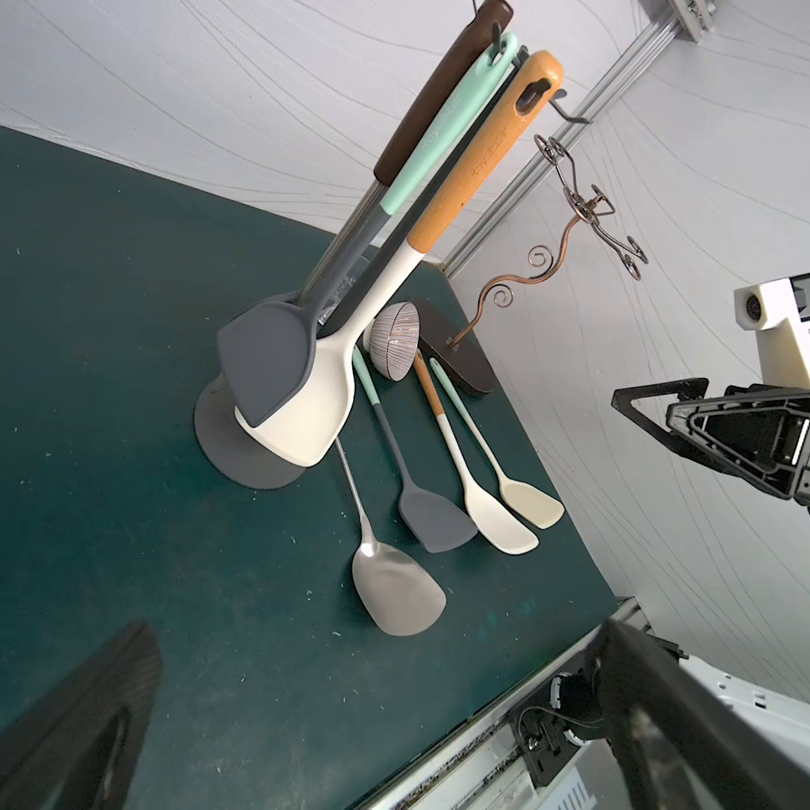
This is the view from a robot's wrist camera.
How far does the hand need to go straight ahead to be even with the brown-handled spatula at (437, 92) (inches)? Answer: 10.0 in
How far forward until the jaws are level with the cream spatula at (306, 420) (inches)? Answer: 10.9 in
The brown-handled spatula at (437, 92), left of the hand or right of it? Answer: Right
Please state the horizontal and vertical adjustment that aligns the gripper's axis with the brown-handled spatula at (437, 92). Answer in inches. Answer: Right by 1.4 in, then up by 4.5 in
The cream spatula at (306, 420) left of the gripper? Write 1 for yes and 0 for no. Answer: 1
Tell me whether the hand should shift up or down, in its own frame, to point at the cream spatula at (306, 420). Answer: Down
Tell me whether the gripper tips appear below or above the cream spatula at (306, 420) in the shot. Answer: Below
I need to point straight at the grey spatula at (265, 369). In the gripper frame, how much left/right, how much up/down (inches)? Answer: Left by 3.7 in, then down by 2.7 in
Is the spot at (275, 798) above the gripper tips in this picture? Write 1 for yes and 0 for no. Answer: 0
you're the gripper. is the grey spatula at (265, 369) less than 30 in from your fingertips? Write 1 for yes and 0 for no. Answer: 1
